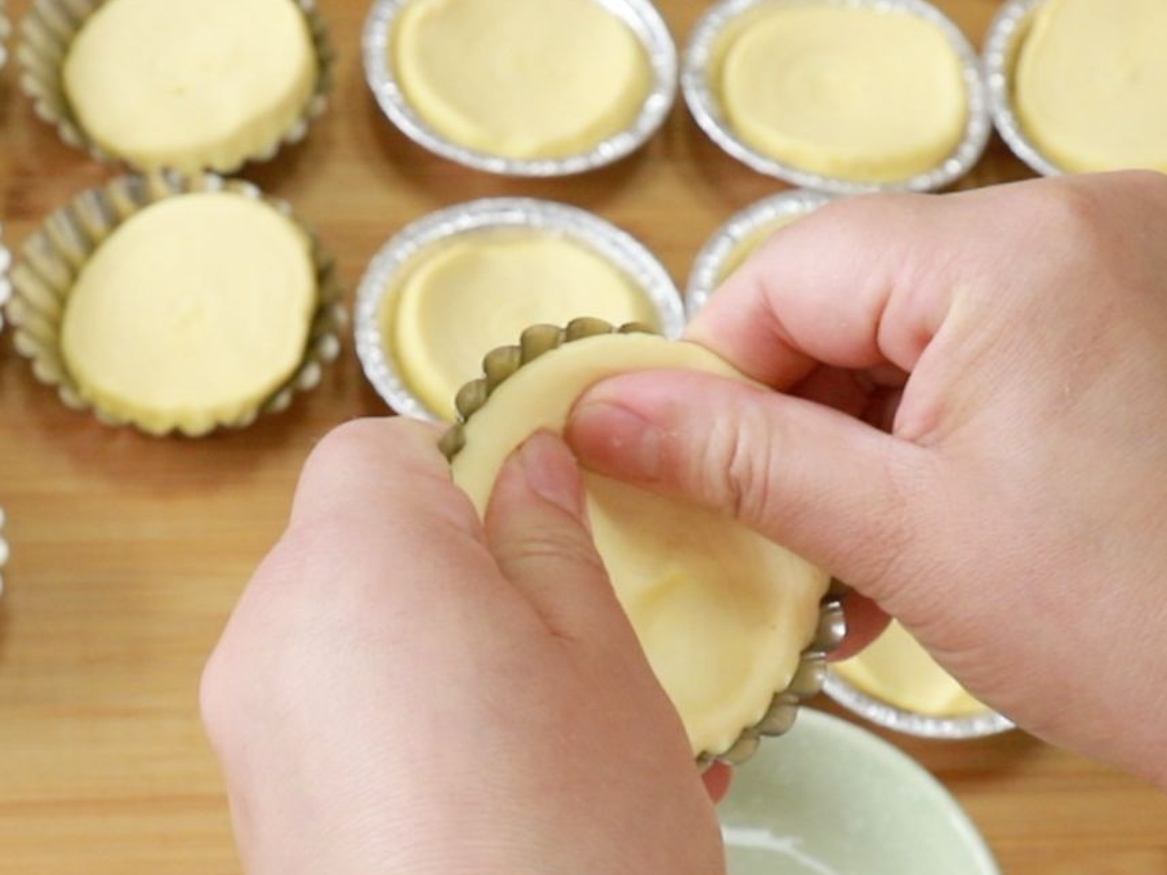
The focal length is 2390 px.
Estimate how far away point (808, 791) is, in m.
0.404
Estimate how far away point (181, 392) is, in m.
0.466
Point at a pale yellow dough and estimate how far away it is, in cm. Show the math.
Pixel: (667, 550)
Edges: (533, 361), (772, 696)
Size in the image = sqrt((772 - 533)^2 + (696 - 361)^2) = 412 px
True size: about 6.2 cm
Depth = focal length * true size / size in the image = 2390 * 6.2 / 412 = 36.0 cm
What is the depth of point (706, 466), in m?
0.348
